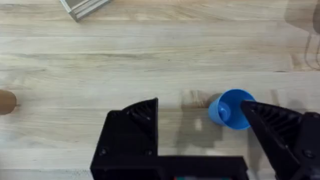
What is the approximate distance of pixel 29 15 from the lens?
504mm

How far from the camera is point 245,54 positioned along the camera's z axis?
0.470 m

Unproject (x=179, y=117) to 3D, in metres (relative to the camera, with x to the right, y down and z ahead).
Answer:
(0.047, 0.066, 0.442)

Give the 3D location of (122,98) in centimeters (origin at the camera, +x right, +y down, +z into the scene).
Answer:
(-9.4, 2.1, 45.2)

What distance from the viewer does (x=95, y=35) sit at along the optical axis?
487 millimetres

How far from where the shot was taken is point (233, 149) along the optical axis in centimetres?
42.8

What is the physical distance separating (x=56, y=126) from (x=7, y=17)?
0.340m

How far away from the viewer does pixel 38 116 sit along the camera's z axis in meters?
0.445

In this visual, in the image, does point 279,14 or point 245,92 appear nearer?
point 245,92

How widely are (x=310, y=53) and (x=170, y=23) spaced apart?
366 mm

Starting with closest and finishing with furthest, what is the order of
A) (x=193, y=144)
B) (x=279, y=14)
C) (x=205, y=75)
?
1. (x=193, y=144)
2. (x=205, y=75)
3. (x=279, y=14)

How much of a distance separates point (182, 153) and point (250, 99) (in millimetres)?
192

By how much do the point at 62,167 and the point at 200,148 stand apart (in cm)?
32.4

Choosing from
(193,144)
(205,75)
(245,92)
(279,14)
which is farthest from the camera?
(279,14)

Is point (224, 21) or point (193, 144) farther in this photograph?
point (224, 21)

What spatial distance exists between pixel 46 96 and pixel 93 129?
0.148 m

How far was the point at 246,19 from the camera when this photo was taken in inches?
19.26

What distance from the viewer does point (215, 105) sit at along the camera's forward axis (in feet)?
1.212

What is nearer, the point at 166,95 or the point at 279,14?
the point at 166,95

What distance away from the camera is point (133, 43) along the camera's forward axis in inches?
18.94

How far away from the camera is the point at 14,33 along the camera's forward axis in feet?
1.618

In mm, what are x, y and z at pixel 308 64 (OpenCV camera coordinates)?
(373, -65, 465)

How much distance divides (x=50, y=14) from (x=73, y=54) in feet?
0.466
